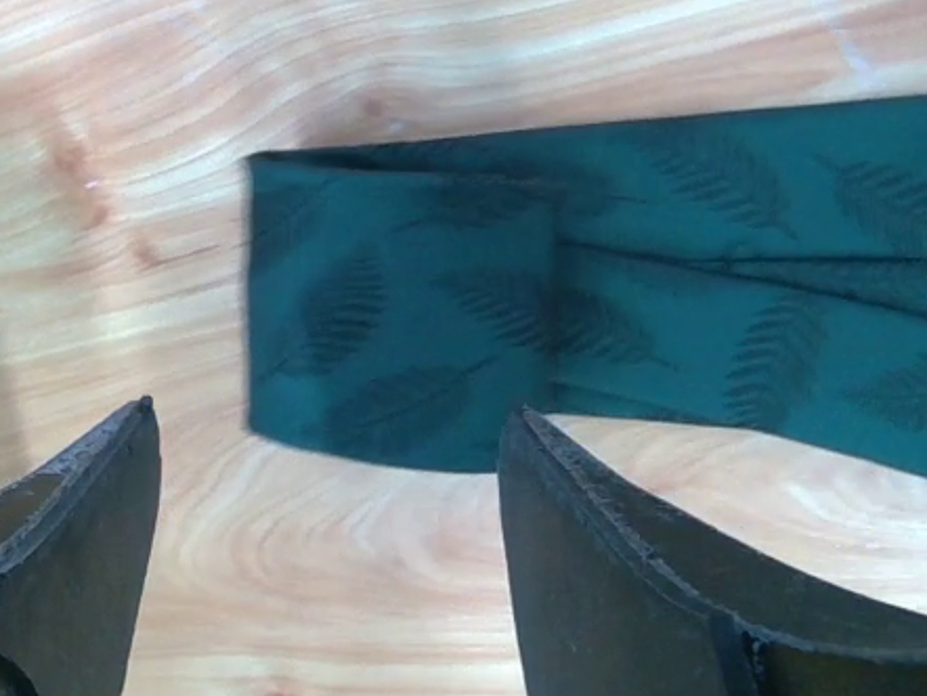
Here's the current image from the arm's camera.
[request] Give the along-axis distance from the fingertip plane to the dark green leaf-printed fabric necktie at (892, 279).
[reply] approximately 1.9 in
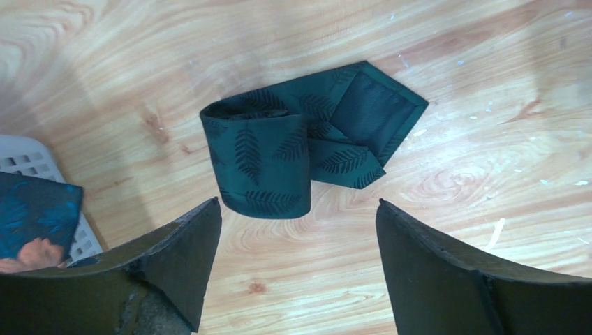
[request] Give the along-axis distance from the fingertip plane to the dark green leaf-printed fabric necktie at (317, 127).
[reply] approximately 3.4 in
